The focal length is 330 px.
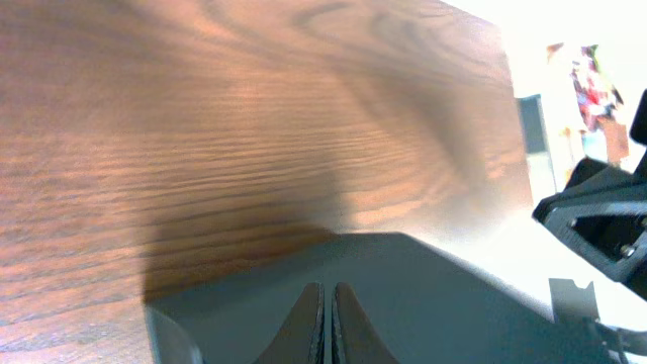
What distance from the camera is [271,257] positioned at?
0.305 metres

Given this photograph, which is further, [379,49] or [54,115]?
[379,49]

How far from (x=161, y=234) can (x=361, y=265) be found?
0.542ft

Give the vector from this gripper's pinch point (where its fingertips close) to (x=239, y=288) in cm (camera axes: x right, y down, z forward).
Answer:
(-6.5, 4.8, 15.5)

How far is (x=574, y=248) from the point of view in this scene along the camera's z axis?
8.66 inches

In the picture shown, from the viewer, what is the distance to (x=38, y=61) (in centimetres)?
20.5

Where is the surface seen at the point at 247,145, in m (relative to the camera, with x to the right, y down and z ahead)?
(-0.071, -0.034, 0.300)

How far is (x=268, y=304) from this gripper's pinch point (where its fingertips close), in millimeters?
144

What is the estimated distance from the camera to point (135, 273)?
230 millimetres

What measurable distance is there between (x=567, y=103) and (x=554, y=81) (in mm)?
87

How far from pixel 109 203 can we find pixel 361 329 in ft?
0.729

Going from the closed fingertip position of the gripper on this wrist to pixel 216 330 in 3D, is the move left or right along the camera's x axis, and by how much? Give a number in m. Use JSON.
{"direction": "left", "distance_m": 0.063}

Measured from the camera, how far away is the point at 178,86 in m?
0.262

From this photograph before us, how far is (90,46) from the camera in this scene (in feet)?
0.736

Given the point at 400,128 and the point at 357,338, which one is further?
the point at 400,128

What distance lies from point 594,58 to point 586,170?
114.4 cm

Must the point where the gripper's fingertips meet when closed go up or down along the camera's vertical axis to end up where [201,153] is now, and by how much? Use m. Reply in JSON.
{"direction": "up", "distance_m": 0.058}

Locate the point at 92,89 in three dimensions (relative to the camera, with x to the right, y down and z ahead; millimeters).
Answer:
(-160, -64, 223)

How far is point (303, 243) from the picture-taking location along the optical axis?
332 mm

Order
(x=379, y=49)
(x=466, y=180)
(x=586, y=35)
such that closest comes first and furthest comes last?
(x=379, y=49) → (x=466, y=180) → (x=586, y=35)

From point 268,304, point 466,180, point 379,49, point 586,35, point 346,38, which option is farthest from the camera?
point 586,35

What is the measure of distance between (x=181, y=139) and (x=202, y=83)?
2.07 inches

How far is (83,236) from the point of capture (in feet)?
0.696

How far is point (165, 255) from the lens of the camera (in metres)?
0.244

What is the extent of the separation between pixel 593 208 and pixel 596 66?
1.219 metres

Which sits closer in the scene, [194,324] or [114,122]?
[194,324]

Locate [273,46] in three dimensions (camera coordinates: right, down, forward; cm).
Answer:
(-5.2, -13.7, 32.9)
